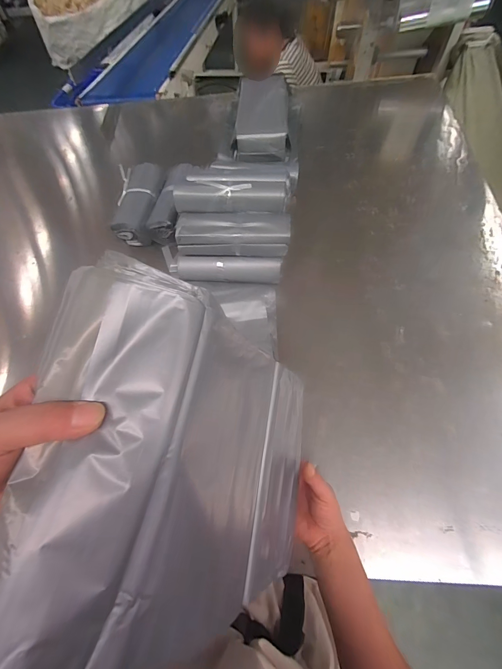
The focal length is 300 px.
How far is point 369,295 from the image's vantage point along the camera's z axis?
0.65 m

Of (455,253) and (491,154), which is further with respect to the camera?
(491,154)

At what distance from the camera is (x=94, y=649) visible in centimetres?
16.4

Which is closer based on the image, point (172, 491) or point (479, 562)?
point (172, 491)

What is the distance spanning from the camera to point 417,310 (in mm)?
621

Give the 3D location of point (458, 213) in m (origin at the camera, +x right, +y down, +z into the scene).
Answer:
(0.497, -0.290, 0.714)

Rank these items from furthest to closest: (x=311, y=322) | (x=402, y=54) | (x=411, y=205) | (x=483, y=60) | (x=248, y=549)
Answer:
(x=402, y=54), (x=483, y=60), (x=411, y=205), (x=311, y=322), (x=248, y=549)

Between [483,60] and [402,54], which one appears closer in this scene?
[483,60]

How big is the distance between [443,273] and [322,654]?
682 millimetres

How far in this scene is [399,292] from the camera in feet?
2.11

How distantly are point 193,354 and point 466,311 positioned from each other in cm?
61.2

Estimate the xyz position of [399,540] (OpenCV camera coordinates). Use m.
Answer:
(0.227, 0.314, 0.456)

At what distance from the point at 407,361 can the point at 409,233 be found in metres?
0.33

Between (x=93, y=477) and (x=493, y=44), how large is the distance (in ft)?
5.62

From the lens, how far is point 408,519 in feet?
1.53

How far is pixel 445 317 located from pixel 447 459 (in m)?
0.27

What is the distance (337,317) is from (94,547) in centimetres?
56.5

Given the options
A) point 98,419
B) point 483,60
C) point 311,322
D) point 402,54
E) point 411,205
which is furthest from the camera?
point 402,54

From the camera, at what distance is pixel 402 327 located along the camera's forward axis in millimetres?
613

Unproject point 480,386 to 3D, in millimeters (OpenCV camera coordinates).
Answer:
(421, 95, 547)

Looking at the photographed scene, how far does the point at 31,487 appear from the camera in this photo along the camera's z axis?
17.0 cm

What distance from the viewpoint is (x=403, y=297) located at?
2.086ft

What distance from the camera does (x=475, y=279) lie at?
2.028 ft
